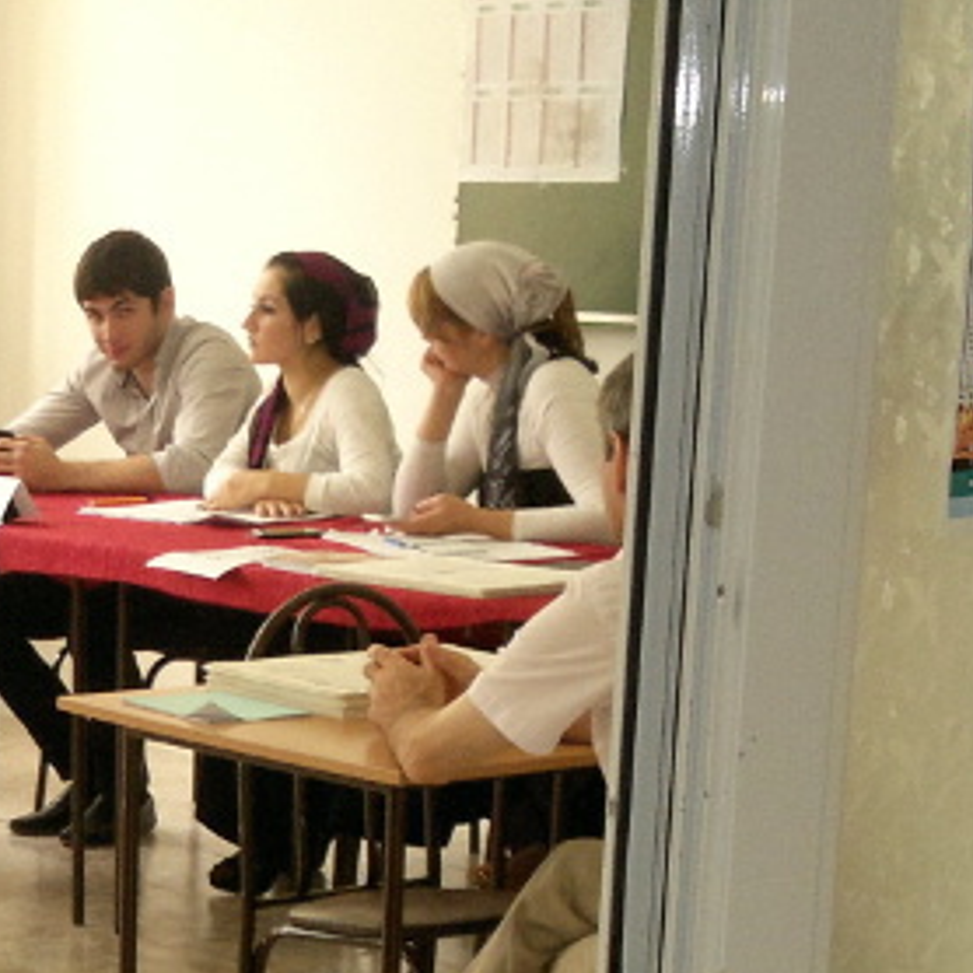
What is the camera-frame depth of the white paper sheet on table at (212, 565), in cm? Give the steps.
Opposite edges: (146, 566), (294, 553)
True size across the line of sight ~ 25.4 cm
Size in the image = sqrt((294 - 146)**2 + (566 - 553)**2) = 149 px
Focal length ~ 2360 px
Depth = focal length * true size / size in the image = 2360 * 25.4 / 149 = 402.3 cm
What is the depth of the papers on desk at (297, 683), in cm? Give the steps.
Opposite edges: (204, 685), (369, 683)
True size across the line of sight ~ 22.3 cm
Size in the image = sqrt((369 - 204)**2 + (685 - 683)**2) = 165 px
Depth = focal length * true size / size in the image = 2360 * 22.3 / 165 = 319.0 cm
